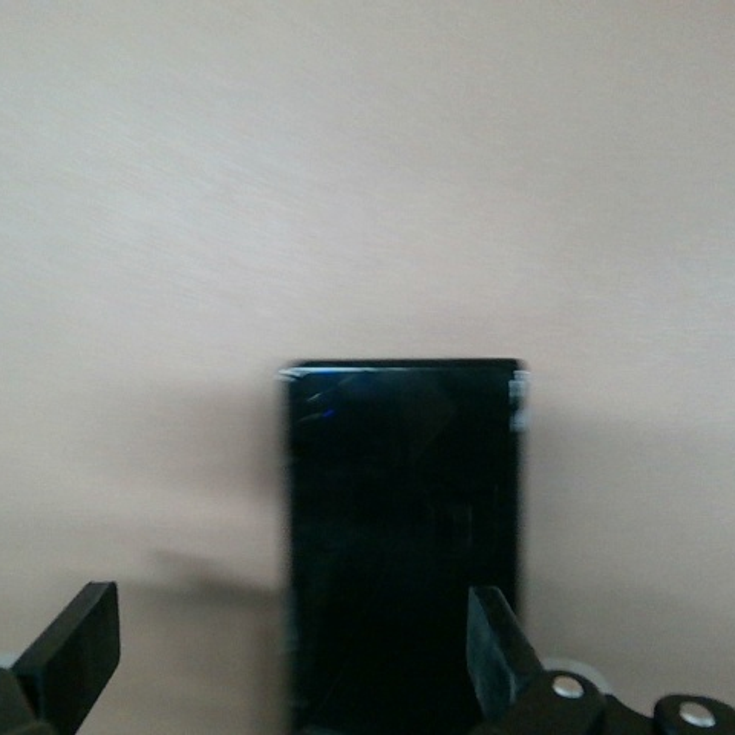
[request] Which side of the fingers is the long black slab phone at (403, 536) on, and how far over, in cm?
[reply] Right by 2.9 centimeters.
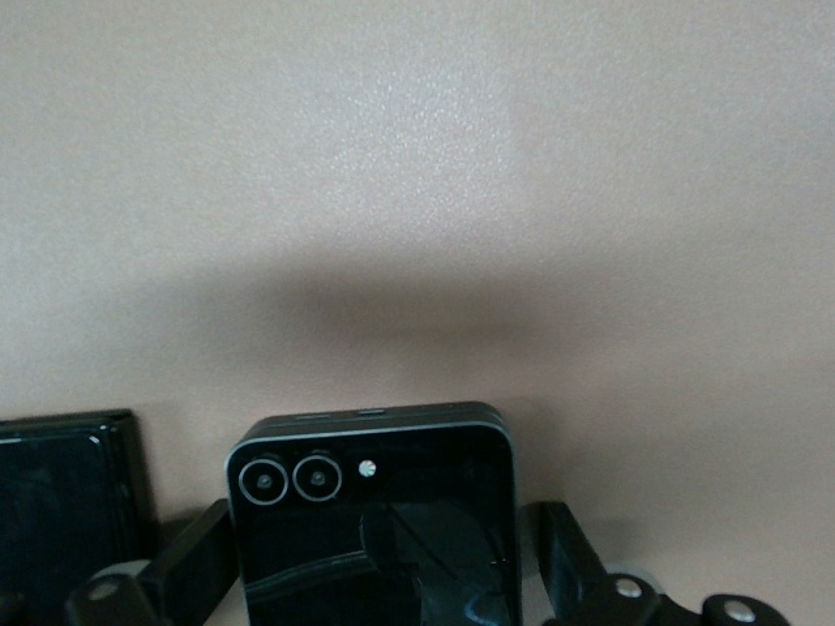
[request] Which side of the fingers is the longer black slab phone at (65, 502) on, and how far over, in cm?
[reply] Left by 8.0 centimeters.
